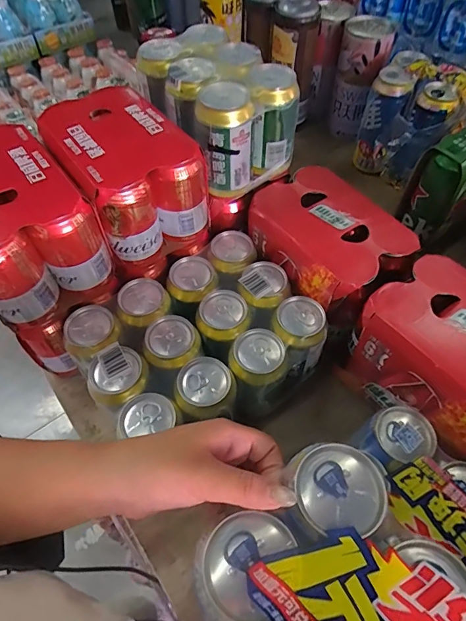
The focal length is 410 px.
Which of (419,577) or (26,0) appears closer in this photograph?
(419,577)

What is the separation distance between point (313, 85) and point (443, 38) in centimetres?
92.5

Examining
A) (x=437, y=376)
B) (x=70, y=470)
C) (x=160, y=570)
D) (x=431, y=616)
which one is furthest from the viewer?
(x=160, y=570)

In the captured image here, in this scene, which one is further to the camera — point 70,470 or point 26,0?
point 26,0

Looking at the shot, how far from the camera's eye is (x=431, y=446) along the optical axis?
0.37 meters

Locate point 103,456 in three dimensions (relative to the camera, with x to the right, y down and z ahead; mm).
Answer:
(-79, 89, 247)

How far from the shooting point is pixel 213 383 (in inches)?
16.61

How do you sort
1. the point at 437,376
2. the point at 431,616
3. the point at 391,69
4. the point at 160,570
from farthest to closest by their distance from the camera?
the point at 391,69 → the point at 160,570 → the point at 437,376 → the point at 431,616

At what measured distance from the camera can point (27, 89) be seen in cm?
77.6

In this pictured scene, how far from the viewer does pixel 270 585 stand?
21.5 centimetres

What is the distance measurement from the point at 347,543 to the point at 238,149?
0.38m

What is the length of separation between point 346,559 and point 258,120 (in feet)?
1.37

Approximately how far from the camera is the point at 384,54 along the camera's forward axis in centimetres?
69.4

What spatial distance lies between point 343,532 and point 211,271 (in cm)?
32.8

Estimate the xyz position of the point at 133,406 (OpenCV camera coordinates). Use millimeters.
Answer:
(-97, 94, 396)

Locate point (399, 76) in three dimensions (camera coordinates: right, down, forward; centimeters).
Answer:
(26.5, -37.2, 64.8)

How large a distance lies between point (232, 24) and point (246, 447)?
0.64 m

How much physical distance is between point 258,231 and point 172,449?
33.1 cm

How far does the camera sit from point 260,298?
1.539ft

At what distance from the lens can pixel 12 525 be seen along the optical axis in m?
0.26

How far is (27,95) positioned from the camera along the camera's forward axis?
30.44 inches

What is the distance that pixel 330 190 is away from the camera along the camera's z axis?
19.97 inches

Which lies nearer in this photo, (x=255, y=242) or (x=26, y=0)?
(x=255, y=242)
